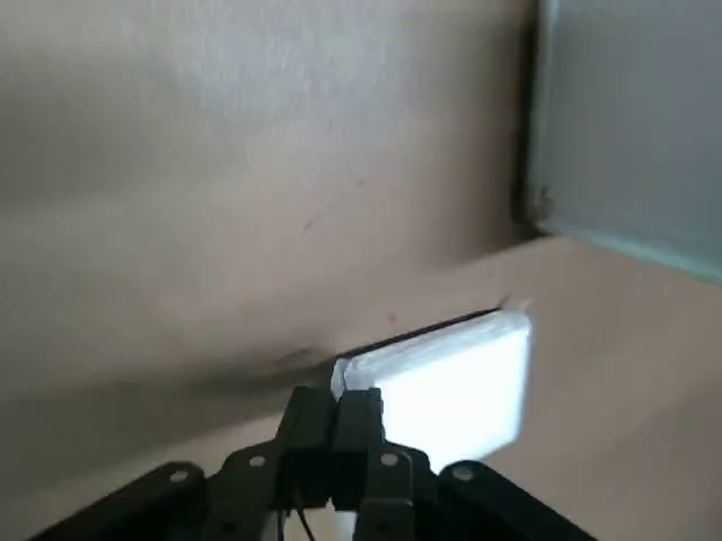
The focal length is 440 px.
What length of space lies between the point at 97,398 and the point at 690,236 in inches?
8.03

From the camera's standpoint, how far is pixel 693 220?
138mm

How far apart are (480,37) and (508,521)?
0.164 meters

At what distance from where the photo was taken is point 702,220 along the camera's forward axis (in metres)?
0.136

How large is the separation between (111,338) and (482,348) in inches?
5.92

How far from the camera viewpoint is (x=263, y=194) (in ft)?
0.491

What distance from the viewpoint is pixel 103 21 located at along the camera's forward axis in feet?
0.374

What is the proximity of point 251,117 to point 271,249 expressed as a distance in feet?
0.149

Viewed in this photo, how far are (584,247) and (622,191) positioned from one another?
94mm

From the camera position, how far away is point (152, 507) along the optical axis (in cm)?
8.6

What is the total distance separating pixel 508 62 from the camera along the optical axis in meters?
0.178

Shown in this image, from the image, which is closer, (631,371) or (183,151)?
(183,151)

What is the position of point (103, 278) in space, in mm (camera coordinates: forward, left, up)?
(135, 81, -1)

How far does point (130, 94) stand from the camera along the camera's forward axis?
12.2 centimetres

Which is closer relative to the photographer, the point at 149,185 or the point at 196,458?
the point at 149,185

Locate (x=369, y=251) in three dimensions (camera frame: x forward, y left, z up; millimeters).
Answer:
(178, -2, 9)

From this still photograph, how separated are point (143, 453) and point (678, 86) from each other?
0.219 metres

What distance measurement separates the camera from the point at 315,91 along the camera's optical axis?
146 millimetres

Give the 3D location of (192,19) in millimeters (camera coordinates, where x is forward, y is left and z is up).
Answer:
(123, 49, 73)

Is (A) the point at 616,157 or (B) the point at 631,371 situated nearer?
(A) the point at 616,157

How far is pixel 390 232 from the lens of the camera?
180 millimetres

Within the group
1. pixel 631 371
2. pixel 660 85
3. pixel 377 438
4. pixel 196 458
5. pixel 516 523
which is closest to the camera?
pixel 516 523

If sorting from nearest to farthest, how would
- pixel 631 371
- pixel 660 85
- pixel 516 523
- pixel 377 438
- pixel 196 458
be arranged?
pixel 516 523 < pixel 377 438 < pixel 660 85 < pixel 196 458 < pixel 631 371
